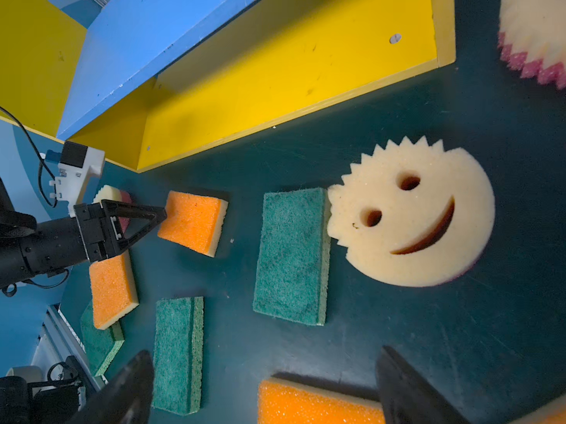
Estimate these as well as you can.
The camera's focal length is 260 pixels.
Which way should the gripper move sideways to back away from the smiley sponge at column 413, row 204, right or left, from the camera's view?

left

If the photo were cut along a vertical line running between the smiley sponge at column 413, row 204 and the orange-topped sponge at column 193, row 223, which piece would hold the smiley sponge at column 413, row 204, the right or left one?

right

Does the orange-topped sponge at column 193, row 223 miss out on being the more distant of it and the smiley sponge at column 413, row 204 from the lens?

no

After mirroring the image horizontally, which of the two has the larger x coordinate, the green sponge at column 294, row 244 or the orange-topped sponge at column 193, row 223?

the orange-topped sponge

